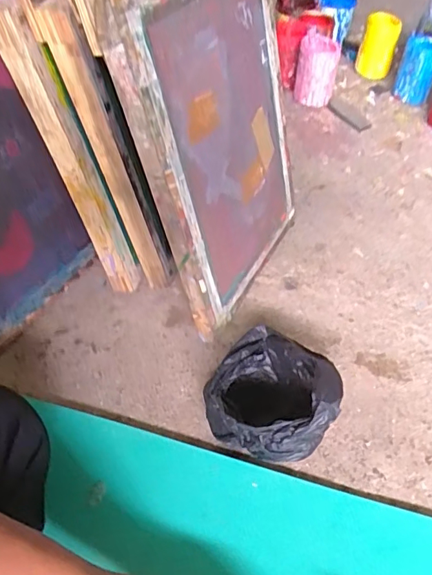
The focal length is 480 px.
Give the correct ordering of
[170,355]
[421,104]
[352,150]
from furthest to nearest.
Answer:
[421,104], [352,150], [170,355]

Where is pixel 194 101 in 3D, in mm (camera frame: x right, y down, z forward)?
(-24, -224, 636)

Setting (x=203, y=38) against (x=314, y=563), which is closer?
(x=314, y=563)

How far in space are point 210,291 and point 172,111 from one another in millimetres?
240

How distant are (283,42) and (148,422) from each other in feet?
3.364

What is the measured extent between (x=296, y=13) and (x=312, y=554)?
135.5 cm

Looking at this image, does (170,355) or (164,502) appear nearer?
(164,502)

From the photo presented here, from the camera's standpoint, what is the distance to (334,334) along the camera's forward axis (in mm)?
790

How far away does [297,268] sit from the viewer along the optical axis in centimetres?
89.5

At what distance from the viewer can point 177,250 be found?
0.666 metres

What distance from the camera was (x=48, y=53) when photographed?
0.619 m

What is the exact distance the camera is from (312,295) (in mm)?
848

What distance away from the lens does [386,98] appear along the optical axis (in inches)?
52.57

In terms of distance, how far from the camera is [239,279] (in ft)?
2.616

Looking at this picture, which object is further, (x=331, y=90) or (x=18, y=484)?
(x=331, y=90)

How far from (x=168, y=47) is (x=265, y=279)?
0.412 m

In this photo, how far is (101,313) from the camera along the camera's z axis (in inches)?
32.08

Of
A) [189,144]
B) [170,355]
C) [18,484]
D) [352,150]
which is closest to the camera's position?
[18,484]

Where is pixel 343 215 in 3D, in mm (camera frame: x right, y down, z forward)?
(267, -145, 1010)

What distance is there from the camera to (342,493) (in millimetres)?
584

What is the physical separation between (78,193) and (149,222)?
0.369 feet

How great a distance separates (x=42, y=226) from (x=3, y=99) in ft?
0.579

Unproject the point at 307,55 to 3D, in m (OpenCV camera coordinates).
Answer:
(0.224, -0.550, 1.239)
